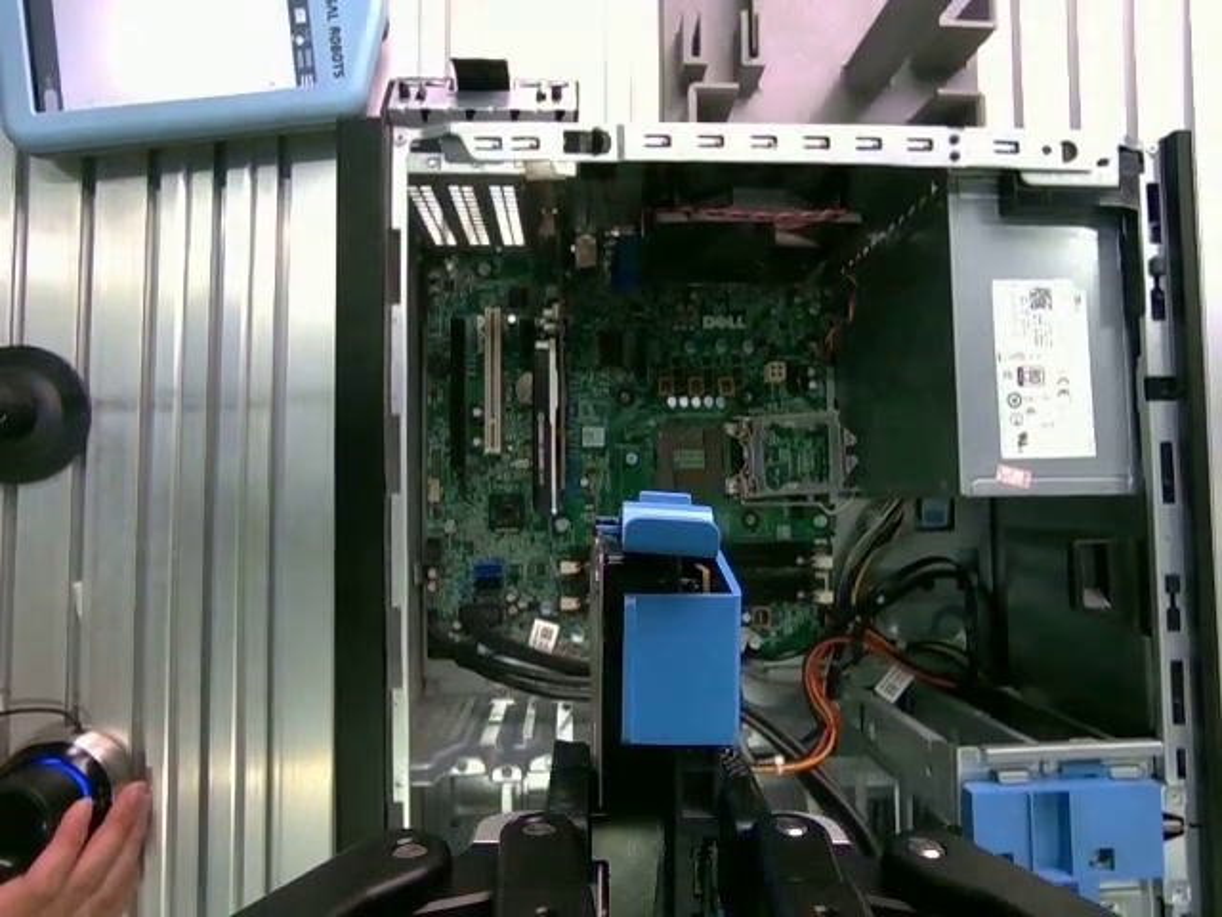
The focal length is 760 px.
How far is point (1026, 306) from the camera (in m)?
0.327
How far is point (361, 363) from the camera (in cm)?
29.6
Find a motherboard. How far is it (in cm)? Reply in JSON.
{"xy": [592, 386], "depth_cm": 45.6}
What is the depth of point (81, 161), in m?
0.463
